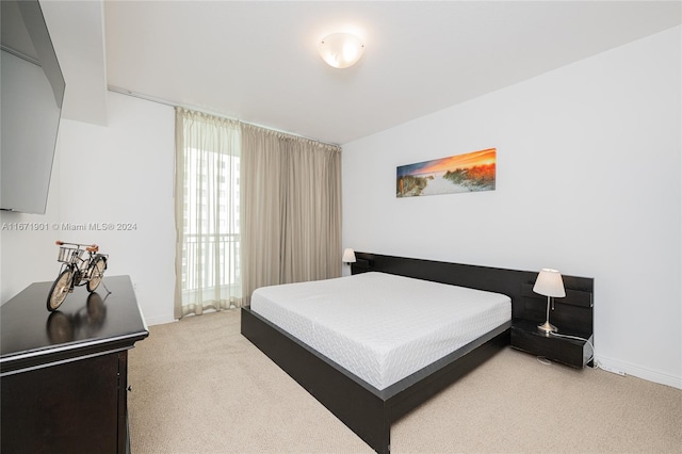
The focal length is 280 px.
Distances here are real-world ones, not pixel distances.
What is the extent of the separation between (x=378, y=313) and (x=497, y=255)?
171 cm

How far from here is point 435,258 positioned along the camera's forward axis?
369cm

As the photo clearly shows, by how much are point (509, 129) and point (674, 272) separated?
1.79 meters

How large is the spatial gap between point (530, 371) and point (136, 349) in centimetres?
347

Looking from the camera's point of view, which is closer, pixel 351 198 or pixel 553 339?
pixel 553 339

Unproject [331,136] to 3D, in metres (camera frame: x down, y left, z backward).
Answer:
(-1.50, 0.15, -4.72)

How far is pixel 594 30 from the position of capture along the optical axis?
2170mm

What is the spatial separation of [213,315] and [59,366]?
2.91 meters

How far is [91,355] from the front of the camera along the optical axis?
987mm

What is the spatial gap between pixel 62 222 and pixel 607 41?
205 inches

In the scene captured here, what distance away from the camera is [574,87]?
260 cm

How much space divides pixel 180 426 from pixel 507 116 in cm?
385

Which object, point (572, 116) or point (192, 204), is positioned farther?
point (192, 204)

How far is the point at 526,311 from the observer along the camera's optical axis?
109 inches

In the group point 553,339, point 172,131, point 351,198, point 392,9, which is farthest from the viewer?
point 351,198

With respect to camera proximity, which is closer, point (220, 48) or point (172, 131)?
point (220, 48)

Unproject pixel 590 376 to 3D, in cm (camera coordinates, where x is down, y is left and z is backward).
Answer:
(120, -200, -228)

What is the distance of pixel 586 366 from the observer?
2.45 metres

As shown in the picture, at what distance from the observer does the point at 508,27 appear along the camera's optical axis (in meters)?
2.13

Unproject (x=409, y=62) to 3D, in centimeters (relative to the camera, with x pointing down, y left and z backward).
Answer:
(-149, -62, -257)

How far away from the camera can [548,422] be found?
1.72 meters

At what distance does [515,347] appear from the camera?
8.52 ft

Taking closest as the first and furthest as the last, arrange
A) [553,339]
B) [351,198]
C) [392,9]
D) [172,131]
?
[392,9]
[553,339]
[172,131]
[351,198]
